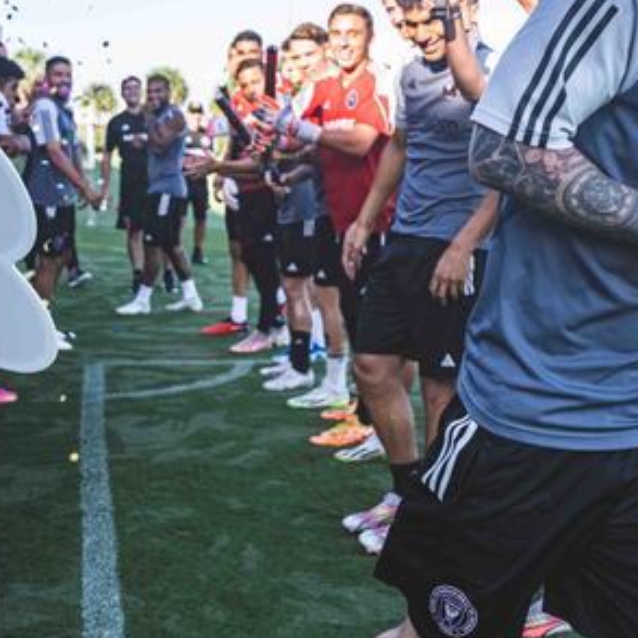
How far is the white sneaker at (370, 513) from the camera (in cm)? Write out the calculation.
Opposite edges: (342, 528), (400, 496)
True size parallel to the image plane ~ 29.5 cm
Size in pixels = sqrt((400 - 342)**2 + (528 - 496)**2) = 66 px
Focal length ~ 1000 px
Distance from the camera = focal length * true size / size in pixels = 1000 * 29.5 / 66 = 447.0 cm
